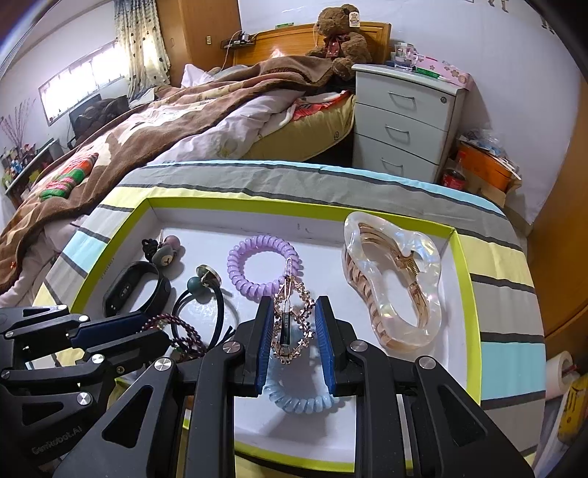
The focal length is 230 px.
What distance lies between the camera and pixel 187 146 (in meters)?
0.47

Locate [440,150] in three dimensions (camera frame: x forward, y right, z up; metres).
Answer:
(0.628, 0.528, 0.343)

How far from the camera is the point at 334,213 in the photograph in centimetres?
15.7

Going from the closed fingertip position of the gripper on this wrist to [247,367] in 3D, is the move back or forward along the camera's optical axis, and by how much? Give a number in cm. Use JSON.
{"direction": "back", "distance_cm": 5.9}

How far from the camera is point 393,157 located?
0.79 metres

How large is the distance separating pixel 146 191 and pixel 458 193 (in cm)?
40.2

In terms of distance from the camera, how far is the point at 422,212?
0.19 m

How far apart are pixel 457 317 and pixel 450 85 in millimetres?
871

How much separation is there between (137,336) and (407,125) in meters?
0.90

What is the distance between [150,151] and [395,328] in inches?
25.35

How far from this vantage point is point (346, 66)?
2.181 feet

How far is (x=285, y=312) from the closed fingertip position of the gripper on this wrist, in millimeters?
5

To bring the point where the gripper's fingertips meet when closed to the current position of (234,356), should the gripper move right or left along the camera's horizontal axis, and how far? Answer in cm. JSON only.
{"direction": "left", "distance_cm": 2.1}

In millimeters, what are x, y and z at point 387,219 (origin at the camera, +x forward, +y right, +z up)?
(147, 66, 19)

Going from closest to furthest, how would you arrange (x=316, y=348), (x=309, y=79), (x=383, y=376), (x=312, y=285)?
(x=383, y=376), (x=316, y=348), (x=312, y=285), (x=309, y=79)

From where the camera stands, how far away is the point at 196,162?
0.29m

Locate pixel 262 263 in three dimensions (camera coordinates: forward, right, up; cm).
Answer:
(16.5, -2.2, -1.2)

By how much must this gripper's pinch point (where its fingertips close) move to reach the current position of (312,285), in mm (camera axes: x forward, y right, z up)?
(22, 12, 10)

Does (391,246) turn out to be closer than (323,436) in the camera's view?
No

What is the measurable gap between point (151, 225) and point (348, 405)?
9.04 inches

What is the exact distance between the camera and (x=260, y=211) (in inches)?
6.75

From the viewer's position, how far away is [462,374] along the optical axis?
85 millimetres

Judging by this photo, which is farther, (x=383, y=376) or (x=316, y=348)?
(x=316, y=348)

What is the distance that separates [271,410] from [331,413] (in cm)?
3.3

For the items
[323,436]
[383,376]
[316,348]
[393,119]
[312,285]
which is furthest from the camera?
[393,119]

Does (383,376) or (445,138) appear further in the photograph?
(445,138)

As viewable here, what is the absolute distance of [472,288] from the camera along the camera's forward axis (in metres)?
0.10
